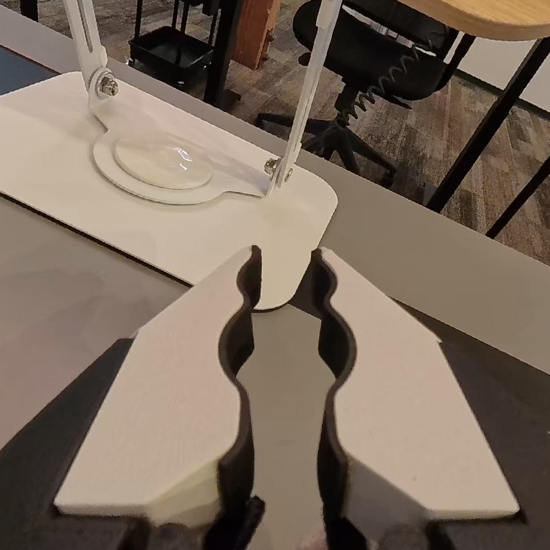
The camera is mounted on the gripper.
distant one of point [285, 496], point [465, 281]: point [465, 281]
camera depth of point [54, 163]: 272 mm
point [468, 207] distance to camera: 2183 mm
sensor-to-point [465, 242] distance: 367 mm
